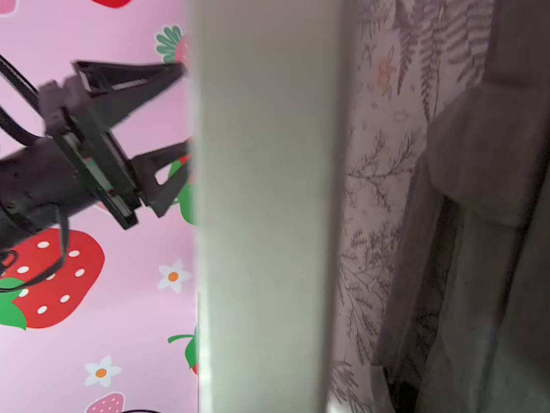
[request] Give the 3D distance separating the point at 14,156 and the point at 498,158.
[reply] My estimate is 0.289 m.
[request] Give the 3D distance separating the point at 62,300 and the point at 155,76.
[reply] My estimate is 0.450 m.
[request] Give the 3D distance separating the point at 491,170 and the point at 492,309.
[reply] My estimate is 0.044 m.
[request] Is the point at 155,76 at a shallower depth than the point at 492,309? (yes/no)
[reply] No.
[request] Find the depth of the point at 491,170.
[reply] Maybe 0.111 m.
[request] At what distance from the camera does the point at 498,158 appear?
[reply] 0.109 m or so.
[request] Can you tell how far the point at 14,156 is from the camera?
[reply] Depth: 0.243 m.
